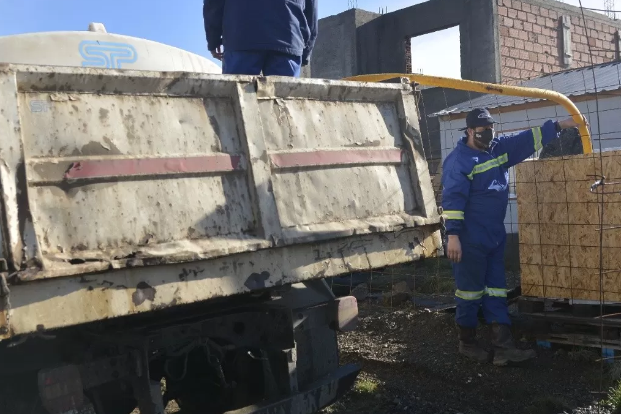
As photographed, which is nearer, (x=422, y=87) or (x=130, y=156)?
(x=130, y=156)

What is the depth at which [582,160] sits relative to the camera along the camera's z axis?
538 cm

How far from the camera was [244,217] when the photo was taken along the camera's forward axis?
3266mm

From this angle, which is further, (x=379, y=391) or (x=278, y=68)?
(x=379, y=391)

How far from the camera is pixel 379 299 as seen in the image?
26.3ft

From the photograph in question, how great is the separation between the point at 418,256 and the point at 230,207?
1.24 metres

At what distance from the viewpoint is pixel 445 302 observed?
7.40m

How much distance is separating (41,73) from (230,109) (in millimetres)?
945

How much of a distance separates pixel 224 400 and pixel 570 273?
3.04 meters

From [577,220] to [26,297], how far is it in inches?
169

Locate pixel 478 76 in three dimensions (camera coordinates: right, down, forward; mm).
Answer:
(4114, -3193, 16660)

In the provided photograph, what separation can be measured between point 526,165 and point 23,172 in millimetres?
4272

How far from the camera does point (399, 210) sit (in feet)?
12.9

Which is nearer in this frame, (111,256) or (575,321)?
(111,256)

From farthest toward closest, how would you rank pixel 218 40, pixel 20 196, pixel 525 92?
pixel 525 92, pixel 218 40, pixel 20 196

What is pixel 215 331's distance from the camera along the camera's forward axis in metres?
3.46

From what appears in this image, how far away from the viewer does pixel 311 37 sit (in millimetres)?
4602

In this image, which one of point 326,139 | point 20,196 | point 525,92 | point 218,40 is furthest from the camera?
point 525,92

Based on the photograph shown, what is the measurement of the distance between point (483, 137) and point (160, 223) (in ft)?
10.7

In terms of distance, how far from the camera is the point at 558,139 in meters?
6.92

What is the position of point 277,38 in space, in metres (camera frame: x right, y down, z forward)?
(-0.21, -1.04, 4.15)

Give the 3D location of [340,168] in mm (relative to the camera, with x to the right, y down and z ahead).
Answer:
(164, -210, 3709)

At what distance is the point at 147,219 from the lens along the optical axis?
2947mm
